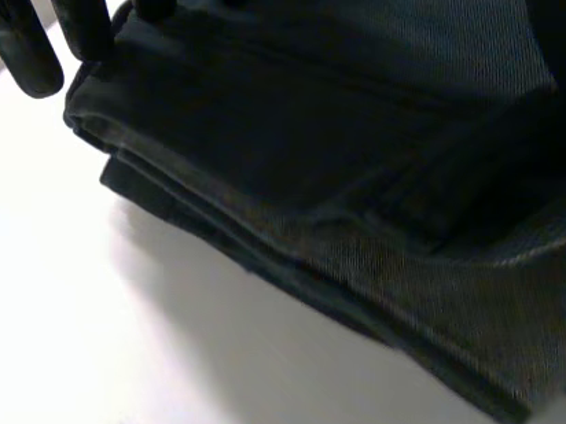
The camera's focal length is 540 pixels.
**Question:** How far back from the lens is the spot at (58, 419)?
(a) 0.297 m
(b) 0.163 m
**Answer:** b

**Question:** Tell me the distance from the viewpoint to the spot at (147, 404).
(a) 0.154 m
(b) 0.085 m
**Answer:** a

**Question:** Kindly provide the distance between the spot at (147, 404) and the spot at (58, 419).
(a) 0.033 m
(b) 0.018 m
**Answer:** a

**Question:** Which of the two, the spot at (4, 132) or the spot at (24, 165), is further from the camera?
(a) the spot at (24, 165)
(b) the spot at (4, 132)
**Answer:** b

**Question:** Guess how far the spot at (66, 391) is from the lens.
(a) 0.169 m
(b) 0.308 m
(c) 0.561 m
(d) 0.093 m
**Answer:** a

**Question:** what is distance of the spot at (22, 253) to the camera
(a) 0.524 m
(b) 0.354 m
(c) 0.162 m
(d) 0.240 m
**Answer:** d

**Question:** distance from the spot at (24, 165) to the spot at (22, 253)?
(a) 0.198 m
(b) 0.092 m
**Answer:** b

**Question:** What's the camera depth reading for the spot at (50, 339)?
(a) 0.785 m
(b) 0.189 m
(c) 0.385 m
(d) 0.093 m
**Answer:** b

